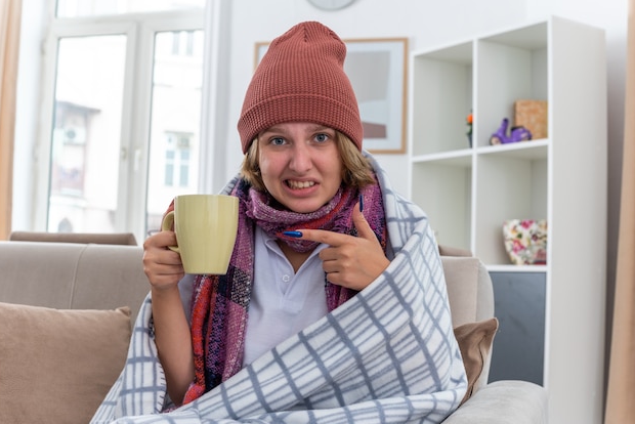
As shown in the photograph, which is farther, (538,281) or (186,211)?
(538,281)

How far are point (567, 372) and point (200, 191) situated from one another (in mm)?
2080

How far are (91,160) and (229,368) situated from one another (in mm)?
3617

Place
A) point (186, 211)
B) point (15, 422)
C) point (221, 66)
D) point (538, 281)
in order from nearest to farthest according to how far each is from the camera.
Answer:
1. point (186, 211)
2. point (15, 422)
3. point (538, 281)
4. point (221, 66)

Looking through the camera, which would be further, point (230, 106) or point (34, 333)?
point (230, 106)

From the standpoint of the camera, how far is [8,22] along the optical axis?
4.56 meters

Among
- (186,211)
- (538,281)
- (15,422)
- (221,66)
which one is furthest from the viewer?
(221,66)

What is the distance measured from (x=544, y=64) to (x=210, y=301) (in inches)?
93.5

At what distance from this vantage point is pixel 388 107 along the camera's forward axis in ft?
13.1

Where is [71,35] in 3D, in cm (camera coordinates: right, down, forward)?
(-144, -103, 482)

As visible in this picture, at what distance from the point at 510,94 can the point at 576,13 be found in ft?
1.38

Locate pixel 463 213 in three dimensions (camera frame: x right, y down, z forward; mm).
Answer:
(656, 7, 3709)

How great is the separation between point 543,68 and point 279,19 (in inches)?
56.9

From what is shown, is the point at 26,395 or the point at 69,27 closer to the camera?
the point at 26,395

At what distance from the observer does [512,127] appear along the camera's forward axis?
3266 millimetres

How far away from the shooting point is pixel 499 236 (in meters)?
3.28

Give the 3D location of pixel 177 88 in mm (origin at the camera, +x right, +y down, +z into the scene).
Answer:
(-786, -694, 4641)

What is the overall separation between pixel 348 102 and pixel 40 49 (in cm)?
385

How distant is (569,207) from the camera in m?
3.02

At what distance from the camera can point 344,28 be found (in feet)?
13.4

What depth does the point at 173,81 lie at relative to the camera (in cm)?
464

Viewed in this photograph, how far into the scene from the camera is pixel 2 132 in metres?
4.52

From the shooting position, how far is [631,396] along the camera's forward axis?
285 cm
